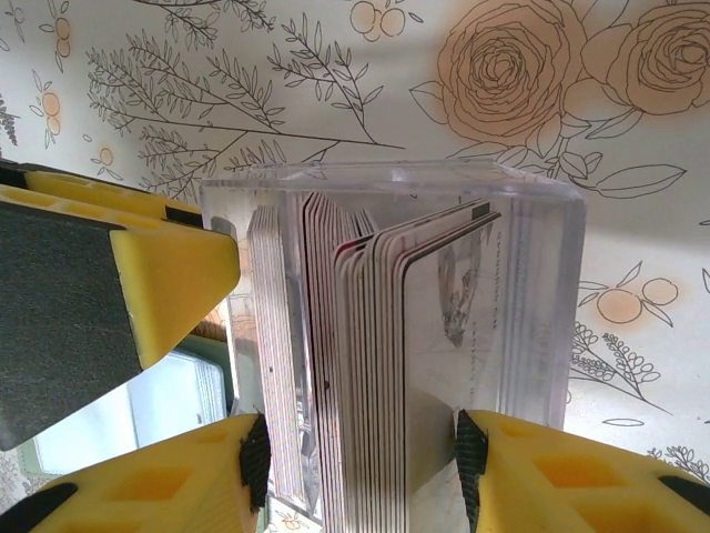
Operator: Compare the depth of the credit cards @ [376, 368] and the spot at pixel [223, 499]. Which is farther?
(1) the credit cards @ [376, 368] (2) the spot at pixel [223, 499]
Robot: 1
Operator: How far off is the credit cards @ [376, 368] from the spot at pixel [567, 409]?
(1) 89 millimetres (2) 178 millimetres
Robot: 1
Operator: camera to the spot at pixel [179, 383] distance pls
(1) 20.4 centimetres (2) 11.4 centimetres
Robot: 1
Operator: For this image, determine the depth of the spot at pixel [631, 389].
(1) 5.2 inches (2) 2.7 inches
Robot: 1
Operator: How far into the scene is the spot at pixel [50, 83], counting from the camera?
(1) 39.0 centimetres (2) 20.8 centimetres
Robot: 2
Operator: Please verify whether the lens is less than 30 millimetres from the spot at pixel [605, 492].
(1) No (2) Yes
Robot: 1
